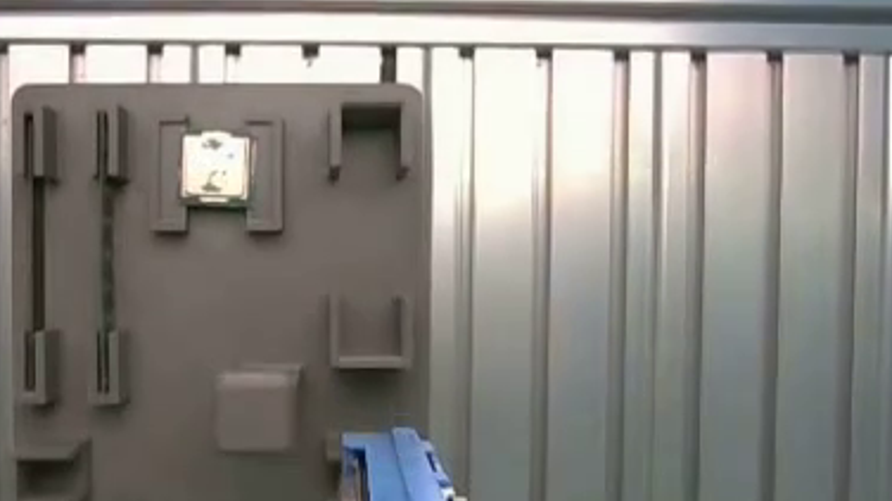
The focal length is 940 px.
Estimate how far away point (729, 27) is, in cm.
47.5
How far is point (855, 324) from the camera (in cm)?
48.0
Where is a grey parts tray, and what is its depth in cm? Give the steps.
Pixel: (221, 243)
Edge pixels: (13, 300), (428, 300)
Span in pixels = 428 − 13 = 415 px
Actual span ≈ 20.6 cm
Distance from the camera = focal length × actual span / span in pixels = 940 × 20.6 / 415 = 46.7 cm
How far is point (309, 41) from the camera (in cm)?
47.7
